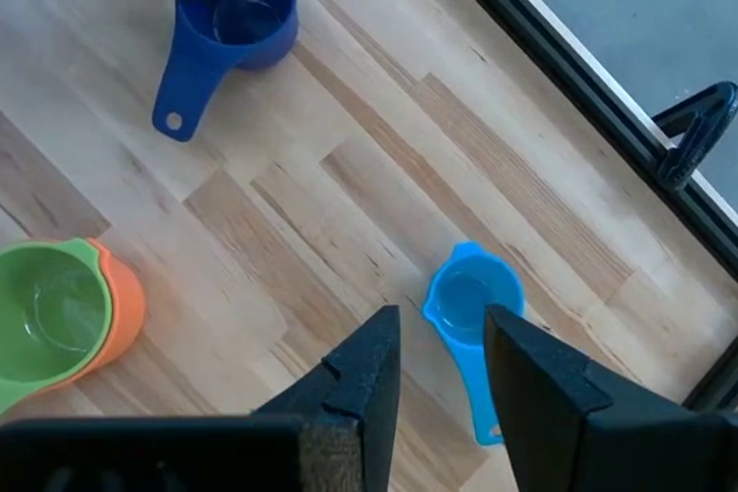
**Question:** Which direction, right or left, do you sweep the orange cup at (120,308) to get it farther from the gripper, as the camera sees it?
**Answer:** left

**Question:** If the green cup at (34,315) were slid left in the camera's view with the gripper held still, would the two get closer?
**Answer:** no

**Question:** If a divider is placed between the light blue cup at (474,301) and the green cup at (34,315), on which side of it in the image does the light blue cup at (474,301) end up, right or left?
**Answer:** right

